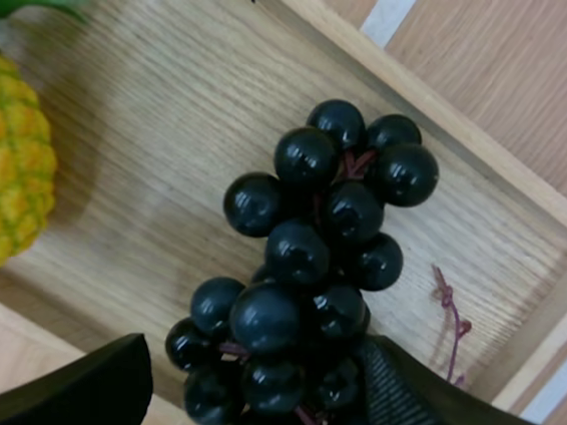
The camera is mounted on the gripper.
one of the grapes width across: 19 mm
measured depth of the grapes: 113 mm
